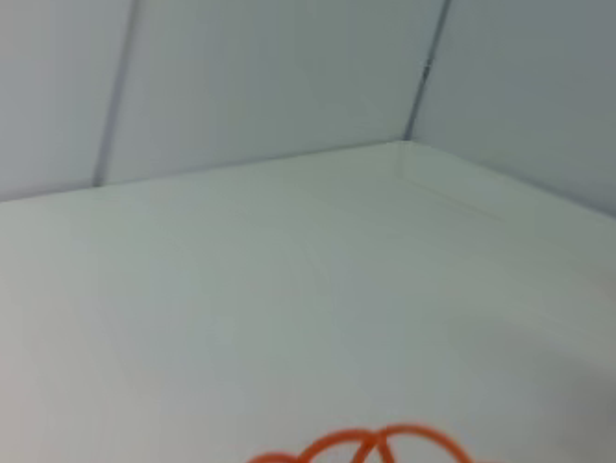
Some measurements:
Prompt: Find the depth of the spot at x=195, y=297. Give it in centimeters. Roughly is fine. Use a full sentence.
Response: The distance from the camera to the spot at x=195, y=297 is 55 cm.

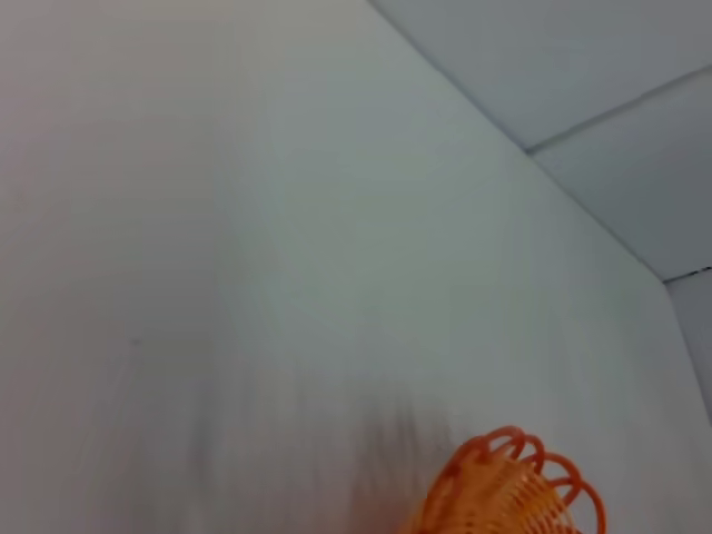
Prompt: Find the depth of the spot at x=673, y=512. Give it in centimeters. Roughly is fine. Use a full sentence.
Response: The distance from the camera to the spot at x=673, y=512 is 55 cm.

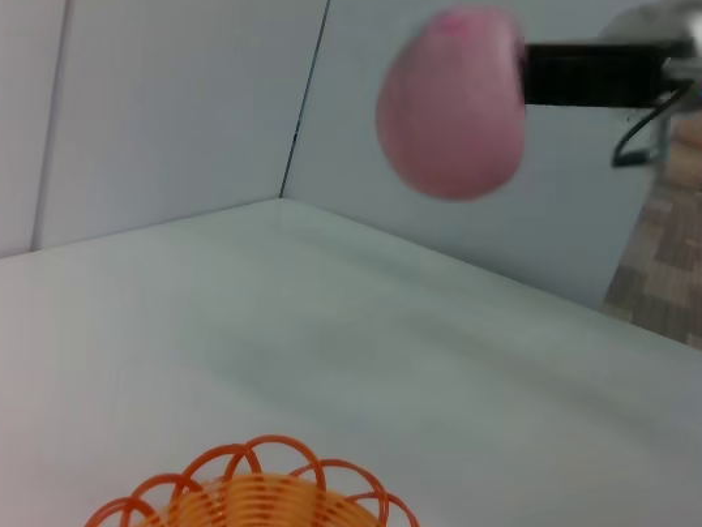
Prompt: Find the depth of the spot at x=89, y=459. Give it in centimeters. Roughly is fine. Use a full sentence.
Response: The distance from the camera to the spot at x=89, y=459 is 38 cm.

